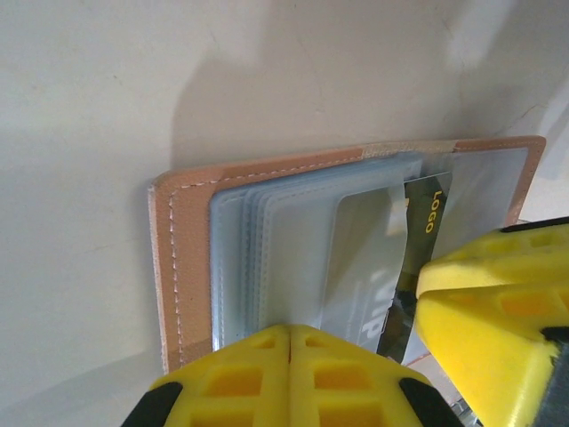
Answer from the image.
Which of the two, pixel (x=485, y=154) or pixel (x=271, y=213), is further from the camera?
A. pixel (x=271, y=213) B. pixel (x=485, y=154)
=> B
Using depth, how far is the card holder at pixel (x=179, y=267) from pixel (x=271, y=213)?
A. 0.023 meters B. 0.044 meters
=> A
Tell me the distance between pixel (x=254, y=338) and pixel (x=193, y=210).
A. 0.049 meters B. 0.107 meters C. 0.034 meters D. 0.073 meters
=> C
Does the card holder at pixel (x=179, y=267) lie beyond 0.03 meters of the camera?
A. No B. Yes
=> B
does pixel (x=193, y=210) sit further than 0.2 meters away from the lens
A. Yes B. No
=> B
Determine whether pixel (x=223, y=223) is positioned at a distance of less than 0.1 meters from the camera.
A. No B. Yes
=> B
